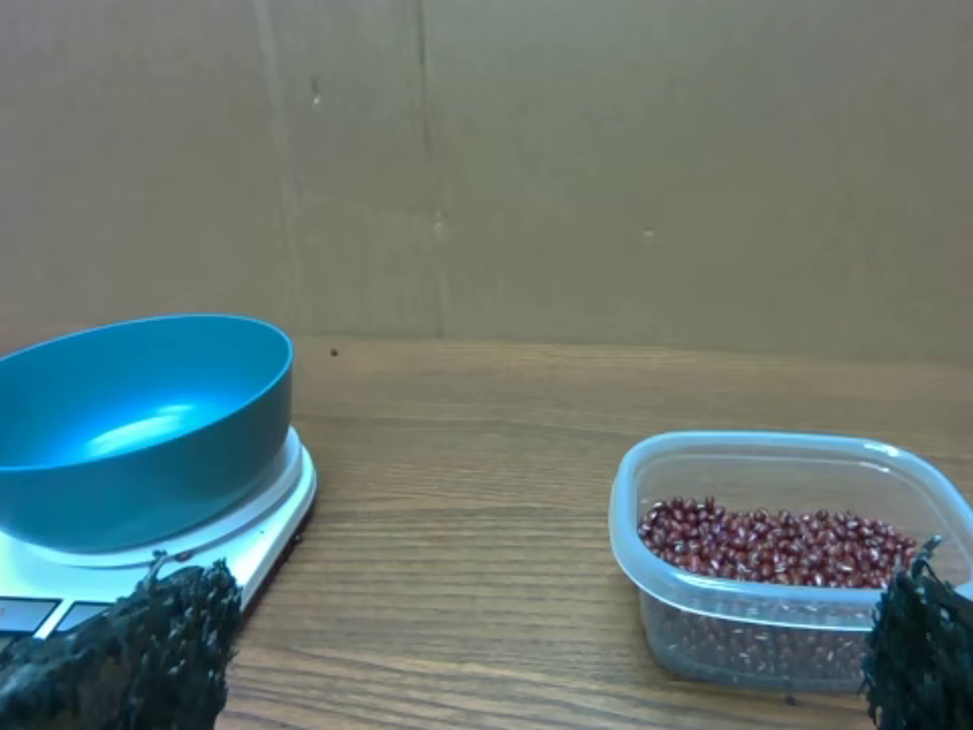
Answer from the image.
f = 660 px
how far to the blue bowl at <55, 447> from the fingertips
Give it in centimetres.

Roughly 40.1 centimetres.

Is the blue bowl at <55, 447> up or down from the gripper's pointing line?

Down.

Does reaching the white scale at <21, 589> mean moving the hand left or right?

Left.

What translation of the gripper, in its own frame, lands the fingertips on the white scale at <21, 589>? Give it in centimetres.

26.1 centimetres left; 15.8 centimetres down; 16.6 centimetres forward.

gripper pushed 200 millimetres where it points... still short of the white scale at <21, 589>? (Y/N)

N.

